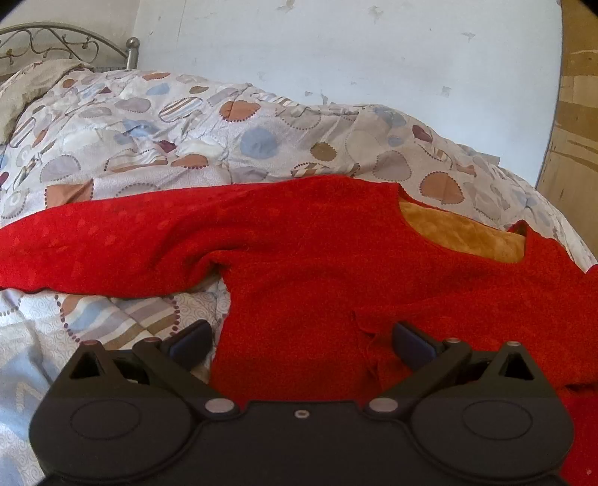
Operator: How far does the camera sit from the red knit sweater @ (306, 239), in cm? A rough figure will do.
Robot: 19 cm
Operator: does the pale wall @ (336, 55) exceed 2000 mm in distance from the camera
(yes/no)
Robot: No
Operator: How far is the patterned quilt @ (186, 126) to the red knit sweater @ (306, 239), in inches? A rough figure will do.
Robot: 12 in
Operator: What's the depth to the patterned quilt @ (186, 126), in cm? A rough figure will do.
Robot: 36 cm
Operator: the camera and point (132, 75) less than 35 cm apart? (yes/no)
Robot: No
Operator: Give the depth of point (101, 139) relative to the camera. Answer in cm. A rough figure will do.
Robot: 27 cm
